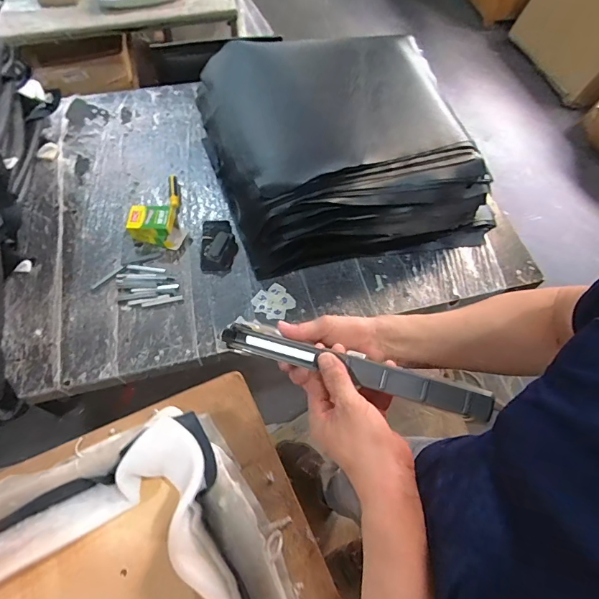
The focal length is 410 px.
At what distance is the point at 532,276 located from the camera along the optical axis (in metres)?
1.10

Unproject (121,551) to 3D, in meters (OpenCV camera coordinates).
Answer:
(-0.216, 0.306, 0.493)

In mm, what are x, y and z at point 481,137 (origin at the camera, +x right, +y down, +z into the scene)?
(1019, -907, 2273)

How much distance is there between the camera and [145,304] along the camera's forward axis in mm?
1020

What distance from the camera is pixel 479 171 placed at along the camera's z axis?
3.187ft

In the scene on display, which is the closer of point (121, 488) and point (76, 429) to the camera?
point (121, 488)

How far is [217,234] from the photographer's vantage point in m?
1.14

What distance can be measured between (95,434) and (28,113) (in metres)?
1.08

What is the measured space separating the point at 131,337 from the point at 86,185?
535 millimetres

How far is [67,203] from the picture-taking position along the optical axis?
1.17 m

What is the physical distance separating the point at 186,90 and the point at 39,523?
4.504 ft

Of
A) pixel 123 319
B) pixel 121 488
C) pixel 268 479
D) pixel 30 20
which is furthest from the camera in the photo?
pixel 30 20

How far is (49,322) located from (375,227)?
827mm

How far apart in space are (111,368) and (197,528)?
1.926 ft

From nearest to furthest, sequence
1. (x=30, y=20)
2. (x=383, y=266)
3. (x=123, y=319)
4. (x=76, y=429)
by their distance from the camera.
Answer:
(x=123, y=319) < (x=383, y=266) < (x=76, y=429) < (x=30, y=20)

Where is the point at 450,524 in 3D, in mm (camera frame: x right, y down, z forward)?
(126, 188, 339)

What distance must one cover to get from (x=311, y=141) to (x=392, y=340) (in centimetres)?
63.0

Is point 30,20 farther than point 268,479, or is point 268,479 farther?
point 30,20

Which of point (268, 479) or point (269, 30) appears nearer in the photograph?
point (268, 479)

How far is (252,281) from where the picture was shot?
1.07 m

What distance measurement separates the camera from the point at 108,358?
0.96 metres

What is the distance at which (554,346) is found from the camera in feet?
1.47

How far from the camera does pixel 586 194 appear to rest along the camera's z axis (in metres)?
2.19
